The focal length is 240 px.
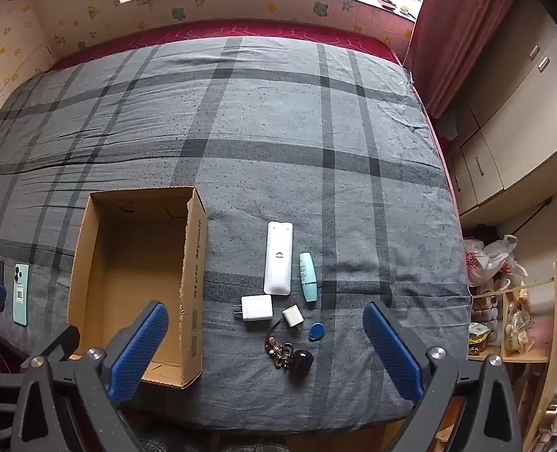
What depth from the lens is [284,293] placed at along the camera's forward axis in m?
0.400

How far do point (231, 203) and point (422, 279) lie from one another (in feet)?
1.392

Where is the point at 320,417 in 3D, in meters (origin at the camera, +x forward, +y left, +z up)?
(0.322, -0.081, -0.342)

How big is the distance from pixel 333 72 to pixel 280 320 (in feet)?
2.355

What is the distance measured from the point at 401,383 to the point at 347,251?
376 millimetres

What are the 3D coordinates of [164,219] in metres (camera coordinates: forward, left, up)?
(0.429, 0.222, 0.014)

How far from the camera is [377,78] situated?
2.119ft

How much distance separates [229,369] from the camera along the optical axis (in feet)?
1.134

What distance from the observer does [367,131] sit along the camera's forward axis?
562mm

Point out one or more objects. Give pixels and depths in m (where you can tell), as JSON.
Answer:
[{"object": "white charger", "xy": [256, 307], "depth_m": 0.374}, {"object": "dark beaded keychain", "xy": [291, 354], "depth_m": 0.368}, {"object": "teal phone", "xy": [21, 294]}, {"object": "blue key fob", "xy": [316, 331], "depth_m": 0.383}, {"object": "white remote", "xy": [279, 257], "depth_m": 0.416}, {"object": "small white cube plug", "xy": [293, 315], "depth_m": 0.376}]

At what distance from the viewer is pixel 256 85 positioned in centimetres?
58.5

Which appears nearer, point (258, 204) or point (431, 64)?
point (258, 204)

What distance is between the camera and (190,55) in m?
0.612

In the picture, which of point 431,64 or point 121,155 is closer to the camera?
point 121,155

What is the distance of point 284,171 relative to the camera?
0.493 meters

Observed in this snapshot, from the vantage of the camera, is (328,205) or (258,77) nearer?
(328,205)

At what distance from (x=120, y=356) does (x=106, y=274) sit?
16.40 inches

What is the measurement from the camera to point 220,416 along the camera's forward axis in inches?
12.22
